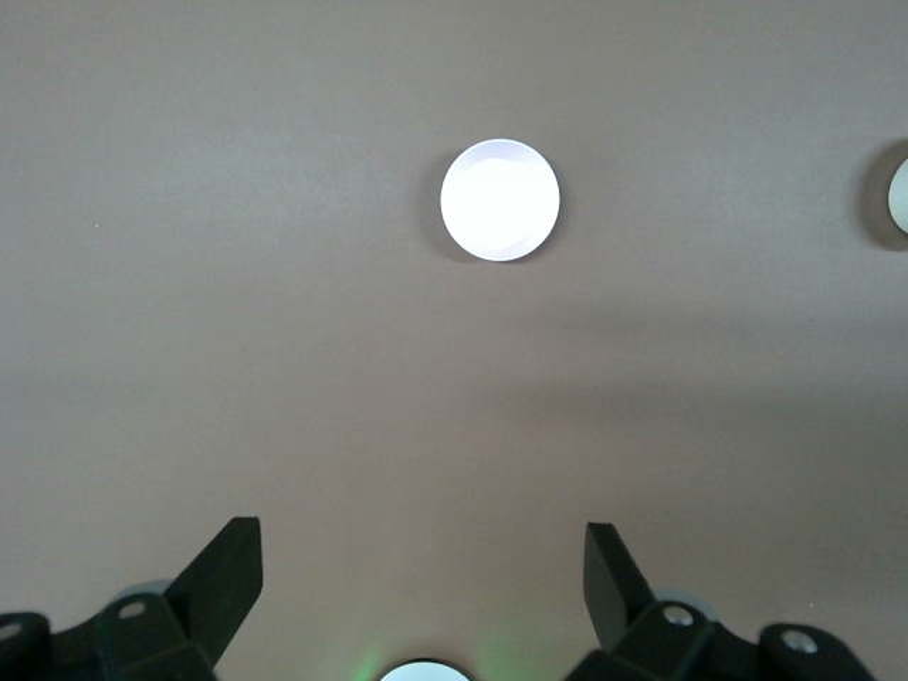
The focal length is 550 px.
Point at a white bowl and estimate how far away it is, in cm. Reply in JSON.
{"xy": [500, 190], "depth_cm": 59.1}
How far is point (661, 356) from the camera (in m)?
0.631
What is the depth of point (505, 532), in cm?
67.2
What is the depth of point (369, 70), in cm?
57.7
